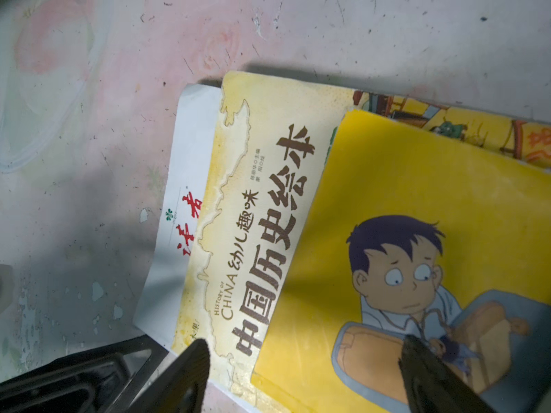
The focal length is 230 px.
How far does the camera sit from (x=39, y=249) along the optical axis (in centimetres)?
30.5

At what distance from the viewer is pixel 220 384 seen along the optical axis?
14.4 centimetres

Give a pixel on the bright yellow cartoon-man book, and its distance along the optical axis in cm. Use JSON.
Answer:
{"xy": [466, 214], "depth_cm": 8.3}

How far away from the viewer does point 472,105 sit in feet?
0.348

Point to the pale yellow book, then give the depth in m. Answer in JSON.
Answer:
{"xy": [251, 221], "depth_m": 0.137}

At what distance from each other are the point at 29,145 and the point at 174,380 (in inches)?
14.59

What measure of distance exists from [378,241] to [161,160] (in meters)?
0.185

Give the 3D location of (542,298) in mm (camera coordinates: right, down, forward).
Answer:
(95, 31, 72)

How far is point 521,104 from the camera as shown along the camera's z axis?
9.7cm

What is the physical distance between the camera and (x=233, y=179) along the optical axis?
144 millimetres

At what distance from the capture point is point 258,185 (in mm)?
136

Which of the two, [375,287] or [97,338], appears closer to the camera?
[375,287]

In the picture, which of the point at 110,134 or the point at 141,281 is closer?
the point at 141,281

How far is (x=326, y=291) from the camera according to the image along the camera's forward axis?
109 millimetres

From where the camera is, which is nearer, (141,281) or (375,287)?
(375,287)

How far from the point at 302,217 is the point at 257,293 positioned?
0.049 metres

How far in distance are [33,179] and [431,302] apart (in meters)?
0.415

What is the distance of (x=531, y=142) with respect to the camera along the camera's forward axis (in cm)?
8.1

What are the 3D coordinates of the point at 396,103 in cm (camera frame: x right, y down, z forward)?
(5.9, -4.7, 10.9)
